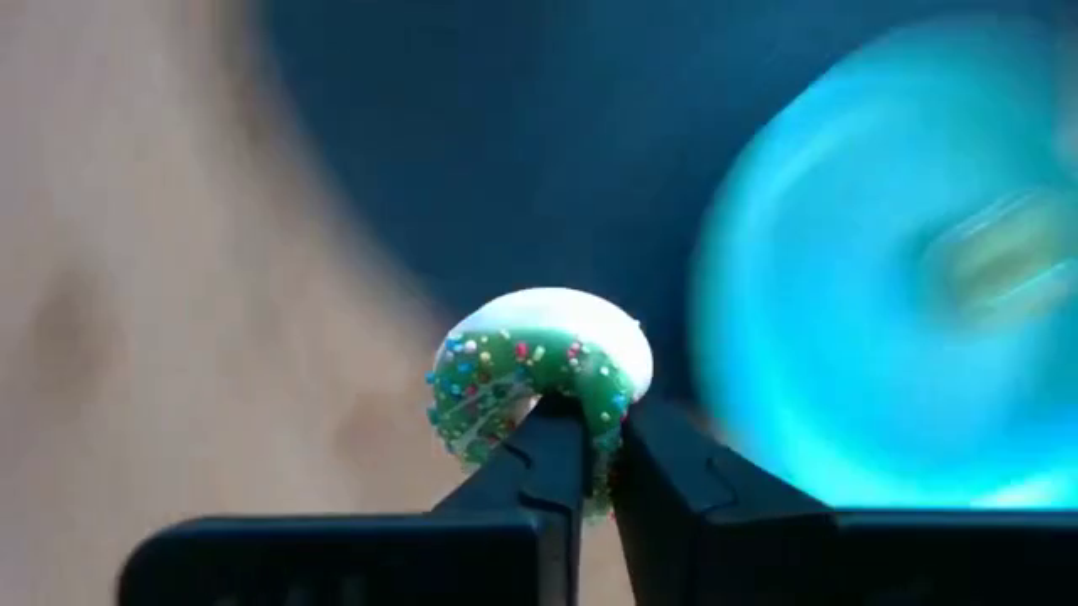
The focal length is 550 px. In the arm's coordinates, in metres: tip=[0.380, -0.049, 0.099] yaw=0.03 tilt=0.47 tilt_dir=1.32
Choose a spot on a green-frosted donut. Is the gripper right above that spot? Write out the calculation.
Green-frosted donut: at (539, 374)
Going straight down, the gripper lands at: (540, 378)
Error right in the picture ≈ -0.014 m
Error up in the picture ≈ 0.005 m
Picture right, in the arm's axes = (cos(yaw), sin(yaw)) = (cos(0.03), sin(0.03)) = (1.000, 0.030)
Picture up, in the arm's axes = (-sin(yaw), cos(yaw)) = (-0.030, 1.000)
Move = error right * picture right + error up * picture up = -0.014 * (1.000, 0.030) + 0.005 * (-0.030, 1.000) = (-0.014, 0.005) m
Goal = tip + move = (0.380, -0.049) + (-0.014, 0.005) = (0.366, -0.044) m
Distance to move = sqrt((-0.014)^2 + 0.005^2) = 0.015 m
Lined up (within 0.02 m)? 0.015 < 0.02, so yes
